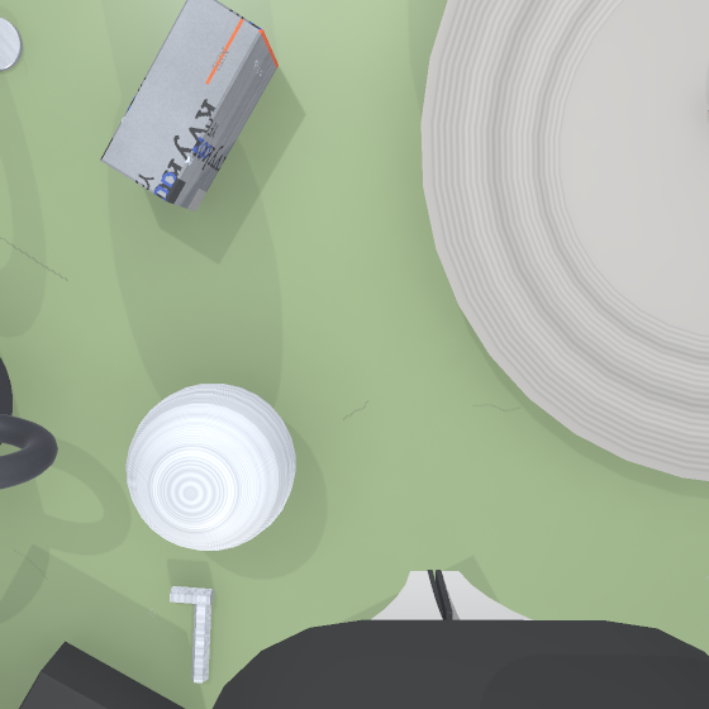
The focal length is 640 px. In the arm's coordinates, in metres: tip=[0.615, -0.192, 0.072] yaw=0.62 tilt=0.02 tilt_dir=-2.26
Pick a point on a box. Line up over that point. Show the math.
Box: pixel (193, 103)
Where the gripper would land: (408, 467)
Offset right in the picture: about -0.070 m
Offset up in the picture: about 0.129 m
Picture right, in the arm's axes = (cos(yaw), sin(yaw)) = (cos(0.62), sin(0.62)) = (0.814, 0.581)
Picture up, in the arm's axes = (-sin(yaw), cos(yaw)) = (-0.581, 0.814)
Move = offset right * picture right + offset up * picture up = -0.070 * (0.814, 0.581) + 0.129 * (-0.581, 0.814) = (-0.132, 0.064) m
New position = tip + move = (0.615, -0.192) + (-0.132, 0.064) = (0.483, -0.128) m
Length of the move = sqrt((-0.132)^2 + 0.064^2) = 0.147 m
Already lined up (within 0.02 m)? 0.147 >= 0.02, so no
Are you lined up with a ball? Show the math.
Ball: pixel (210, 466)
Where the gripper would land: (408, 467)
Offset right in the picture: about -0.063 m
Offset up in the picture: about 0.018 m
Picture right, in the arm's axes = (cos(yaw), sin(yaw)) = (cos(0.62), sin(0.62)) = (0.814, 0.581)
Picture up, in the arm's axes = (-sin(yaw), cos(yaw)) = (-0.581, 0.814)
Move = offset right * picture right + offset up * picture up = -0.063 * (0.814, 0.581) + 0.018 * (-0.581, 0.814) = (-0.062, -0.022) m
New position = tip + move = (0.615, -0.192) + (-0.062, -0.022) = (0.553, -0.214) m
Length of the move = sqrt((-0.062)^2 + (-0.022)^2) = 0.066 m
Lined up (within 0.02 m)? 0.066 >= 0.02, so no
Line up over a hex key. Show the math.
Hex key: pixel (199, 626)
Where the gripper would land: (408, 467)
Offset right in the picture: about -0.083 m
Offset up in the picture: about -0.063 m
Picture right, in the arm's axes = (cos(yaw), sin(yaw)) = (cos(0.62), sin(0.62)) = (0.814, 0.581)
Picture up, in the arm's axes = (-sin(yaw), cos(yaw)) = (-0.581, 0.814)
Move = offset right * picture right + offset up * picture up = -0.083 * (0.814, 0.581) + (-0.063) * (-0.581, 0.814) = (-0.031, -0.100) m
New position = tip + move = (0.615, -0.192) + (-0.031, -0.100) = (0.584, -0.292) m
Length of the move = sqrt((-0.031)^2 + (-0.100)^2) = 0.105 m
Already lined up (within 0.02 m)? 0.105 >= 0.02, so no
